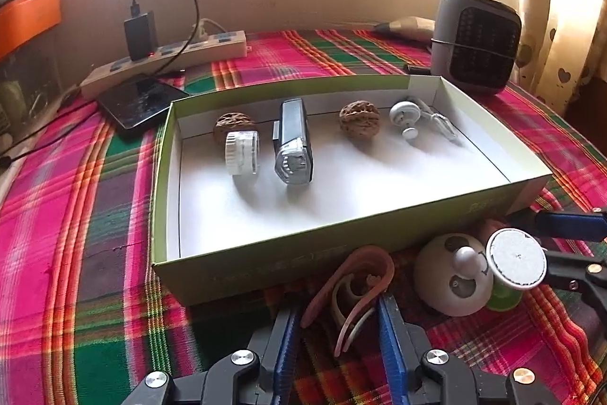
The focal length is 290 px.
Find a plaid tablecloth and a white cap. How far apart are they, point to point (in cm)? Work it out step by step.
Plaid tablecloth: pixel (100, 284), depth: about 12.1 cm
White cap: pixel (241, 152), depth: about 16.2 cm
Gap across the image: about 10.8 cm
Depth gap = 16.2 - 12.1 = 4.1 cm
Total distance = sqrt(gap across the image^2 + depth gap^2) = sqrt(10.8^2 + 4.1^2) = 11.6 cm
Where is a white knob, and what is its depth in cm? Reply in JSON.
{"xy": [405, 117], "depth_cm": 21.8}
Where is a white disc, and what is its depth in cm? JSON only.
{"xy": [517, 258], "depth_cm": 12.0}
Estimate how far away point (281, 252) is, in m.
0.115
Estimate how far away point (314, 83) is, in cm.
21.2
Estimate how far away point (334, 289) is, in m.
0.126
